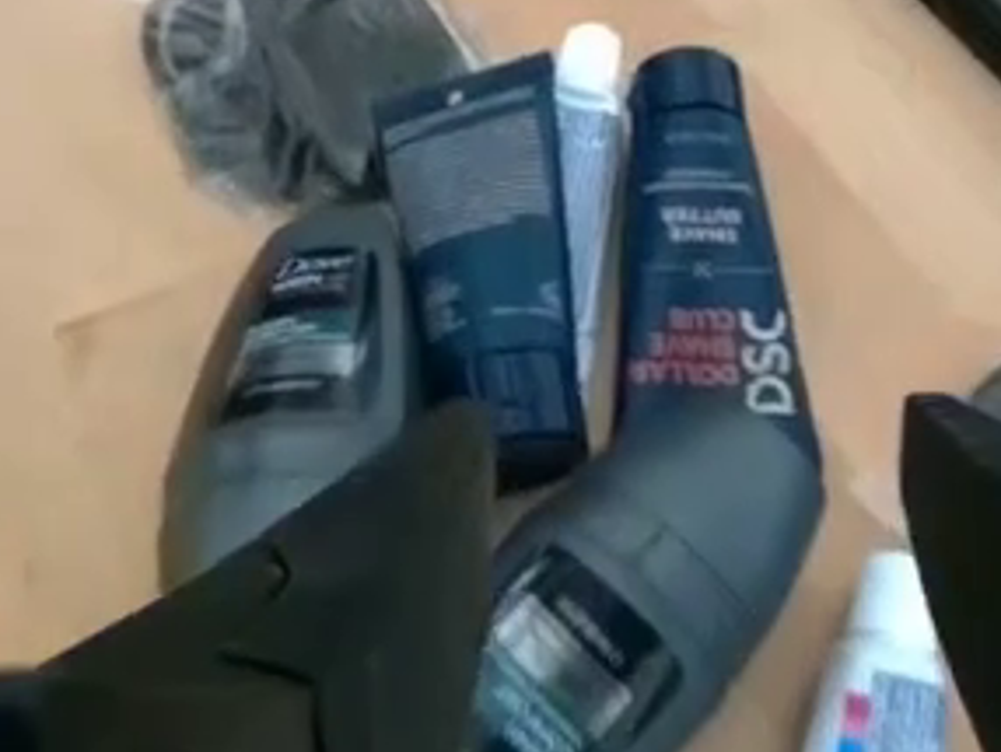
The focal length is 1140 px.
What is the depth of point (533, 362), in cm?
22.3
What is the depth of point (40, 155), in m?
0.28
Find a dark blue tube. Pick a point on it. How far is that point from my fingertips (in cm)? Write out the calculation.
Where the fingertips would meet: at (695, 442), depth: about 10.9 cm
Dark blue tube: at (467, 131), depth: about 26.2 cm
Ahead = object depth - fingertip depth = 26.2 - 10.9 = 15.3 cm
Right of the fingertips: about -3.8 cm
Down from the fingertips: about -4.6 cm
Straight-line distance = sqrt(ahead^2 + right^2 + down^2) = sqrt(15.3^2 + (-3.8)^2 + (-4.6)^2) = 16.4 cm
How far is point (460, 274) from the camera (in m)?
0.23
